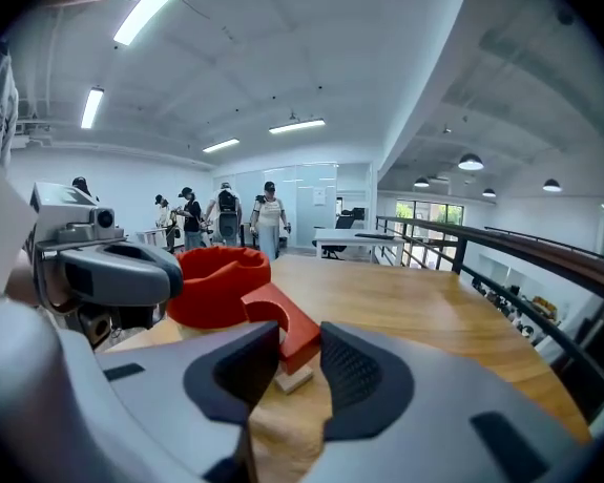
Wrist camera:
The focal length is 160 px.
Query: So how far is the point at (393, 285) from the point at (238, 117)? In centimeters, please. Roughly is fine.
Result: 454 cm
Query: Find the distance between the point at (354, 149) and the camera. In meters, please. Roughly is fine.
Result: 3.50 m
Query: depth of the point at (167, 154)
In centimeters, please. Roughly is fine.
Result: 322 cm
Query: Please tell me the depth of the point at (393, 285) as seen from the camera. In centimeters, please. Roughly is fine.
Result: 56 cm
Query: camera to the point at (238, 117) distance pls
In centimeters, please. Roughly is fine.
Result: 316 cm
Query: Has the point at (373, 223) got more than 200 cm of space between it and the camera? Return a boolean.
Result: True
